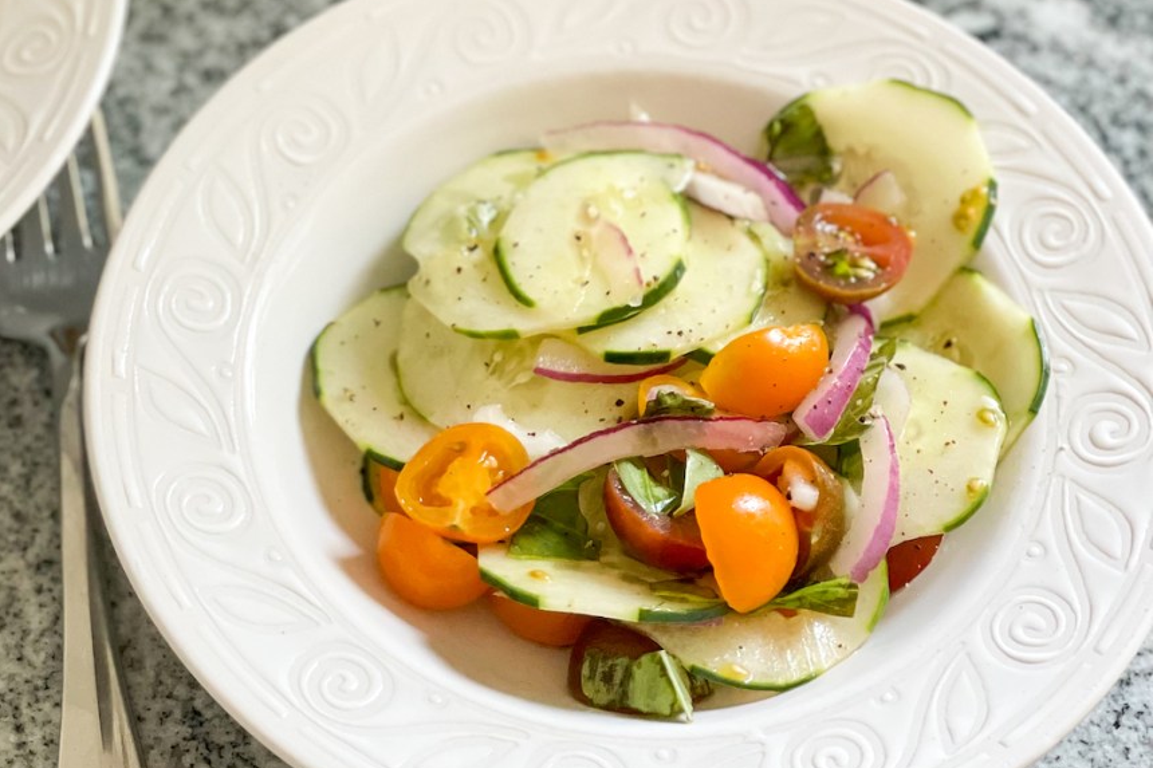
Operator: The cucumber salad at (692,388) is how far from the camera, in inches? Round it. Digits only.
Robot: 21
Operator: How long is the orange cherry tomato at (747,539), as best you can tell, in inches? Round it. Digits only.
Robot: 1
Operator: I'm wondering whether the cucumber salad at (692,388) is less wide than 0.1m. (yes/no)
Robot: No.
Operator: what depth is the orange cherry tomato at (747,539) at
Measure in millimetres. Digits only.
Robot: 507
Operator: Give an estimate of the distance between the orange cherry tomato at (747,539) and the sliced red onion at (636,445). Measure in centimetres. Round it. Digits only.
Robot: 3
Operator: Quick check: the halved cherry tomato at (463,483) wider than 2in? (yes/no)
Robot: No.
